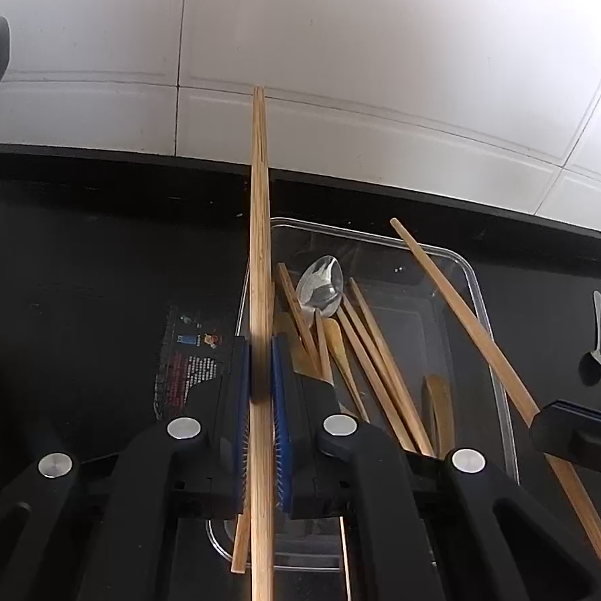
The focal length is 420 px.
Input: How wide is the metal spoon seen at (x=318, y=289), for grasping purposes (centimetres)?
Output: 4.0 cm
